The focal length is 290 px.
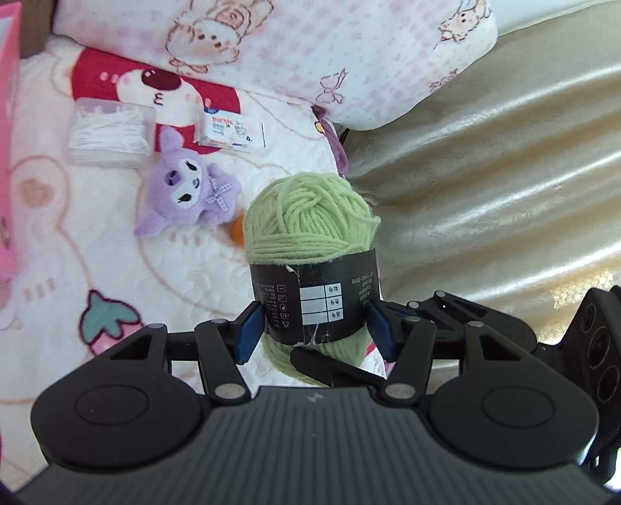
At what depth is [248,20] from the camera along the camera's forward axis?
0.25 m

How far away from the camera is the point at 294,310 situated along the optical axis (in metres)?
0.13

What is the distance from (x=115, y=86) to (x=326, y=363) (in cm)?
33.2

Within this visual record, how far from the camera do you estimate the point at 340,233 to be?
13.8 centimetres

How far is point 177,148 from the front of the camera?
0.811 ft

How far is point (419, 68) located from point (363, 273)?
43.9cm

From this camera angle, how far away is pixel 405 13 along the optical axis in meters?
0.28

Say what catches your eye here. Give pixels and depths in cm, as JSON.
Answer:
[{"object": "purple plush toy", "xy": [190, 190], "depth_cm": 24.9}, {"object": "tissue pack", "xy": [229, 128], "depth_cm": 31.3}]

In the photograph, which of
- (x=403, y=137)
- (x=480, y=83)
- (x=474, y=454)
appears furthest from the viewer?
(x=403, y=137)

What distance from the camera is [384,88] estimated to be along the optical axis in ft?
1.45

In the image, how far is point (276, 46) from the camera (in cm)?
30.5

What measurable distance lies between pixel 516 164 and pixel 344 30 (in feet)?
1.63

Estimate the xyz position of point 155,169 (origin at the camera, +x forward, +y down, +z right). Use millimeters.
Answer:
(238, -65, -148)

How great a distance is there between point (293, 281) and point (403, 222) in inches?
24.60

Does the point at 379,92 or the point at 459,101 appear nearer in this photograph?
the point at 379,92

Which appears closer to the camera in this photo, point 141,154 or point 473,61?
point 141,154

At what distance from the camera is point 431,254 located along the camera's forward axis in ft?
2.17

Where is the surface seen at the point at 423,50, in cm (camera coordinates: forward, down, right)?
(36.4, -29.9, 17.4)
